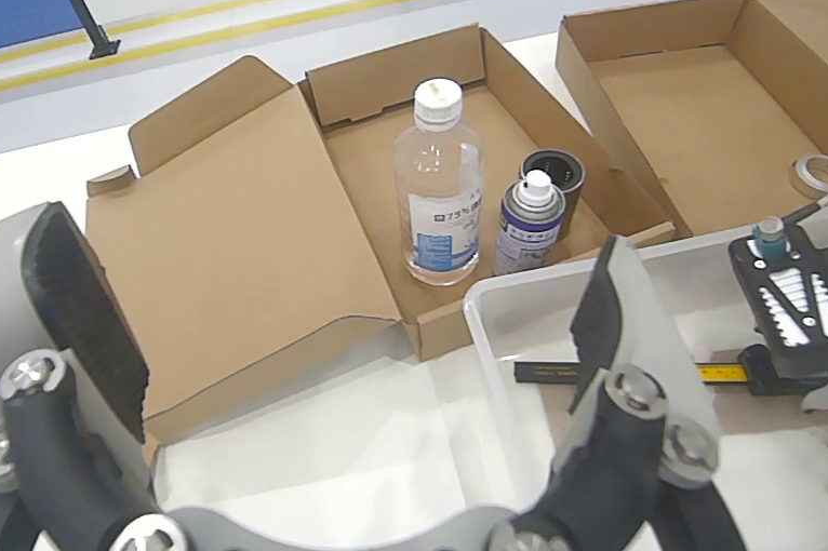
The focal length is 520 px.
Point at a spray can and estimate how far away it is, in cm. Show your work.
Position in the image: (534, 205)
Edges: (500, 219), (559, 228)
Span in pixels = sqrt((559 - 500)**2 + (228 - 219)**2) = 60 px
True span ~ 4.1 cm
Distance from the camera = focal length * true span / span in pixels = 520 * 4.1 / 60 = 35.5 cm
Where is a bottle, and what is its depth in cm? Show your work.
Position in the image: (438, 162)
Edges: (397, 186), (482, 178)
Span in pixels = sqrt((482 - 397)**2 + (186 - 178)**2) = 85 px
True span ~ 6.0 cm
Distance from the camera = focal length * true span / span in pixels = 520 * 6.0 / 85 = 36.7 cm
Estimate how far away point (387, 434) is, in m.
0.377
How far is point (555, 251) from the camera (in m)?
0.452
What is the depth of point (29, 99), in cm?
226.3
